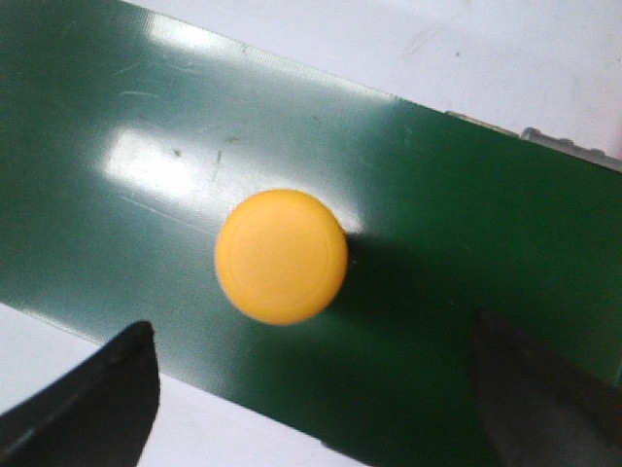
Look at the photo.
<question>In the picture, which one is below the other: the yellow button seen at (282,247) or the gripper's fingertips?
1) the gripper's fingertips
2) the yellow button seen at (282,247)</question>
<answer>1</answer>
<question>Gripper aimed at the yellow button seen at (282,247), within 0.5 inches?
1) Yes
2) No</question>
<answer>2</answer>
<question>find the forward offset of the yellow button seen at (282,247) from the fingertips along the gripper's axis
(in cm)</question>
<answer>1.4 centimeters.</answer>
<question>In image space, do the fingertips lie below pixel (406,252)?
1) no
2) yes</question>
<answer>2</answer>
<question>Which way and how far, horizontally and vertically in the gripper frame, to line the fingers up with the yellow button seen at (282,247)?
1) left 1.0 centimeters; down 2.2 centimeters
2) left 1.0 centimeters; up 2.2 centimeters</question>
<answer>2</answer>
